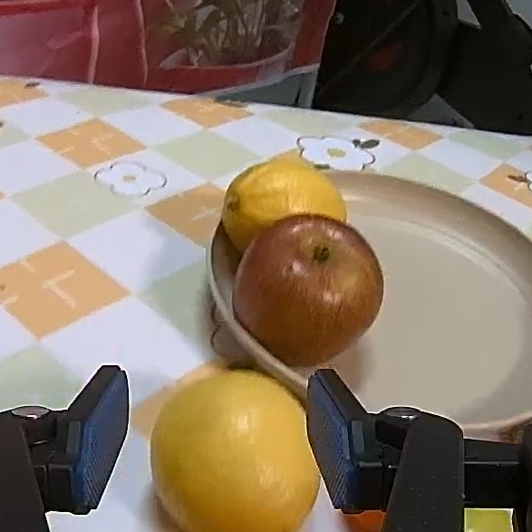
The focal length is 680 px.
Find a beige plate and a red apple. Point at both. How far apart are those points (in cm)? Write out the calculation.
Beige plate: pixel (477, 336), depth ≈ 32.5 cm
Red apple: pixel (310, 279), depth ≈ 26.4 cm
Difference in the image plane ≈ 10.3 cm
Depth difference = 32.5 - 26.4 = 6.1 cm
Straight-line distance = sqrt(difference in the image plane^2 + depth difference^2) = sqrt(10.3^2 + 6.1^2) = 12.0 cm
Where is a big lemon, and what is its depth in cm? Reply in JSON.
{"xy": [235, 471], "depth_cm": 19.7}
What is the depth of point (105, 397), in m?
0.13
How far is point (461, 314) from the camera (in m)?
0.34
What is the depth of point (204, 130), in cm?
49.2
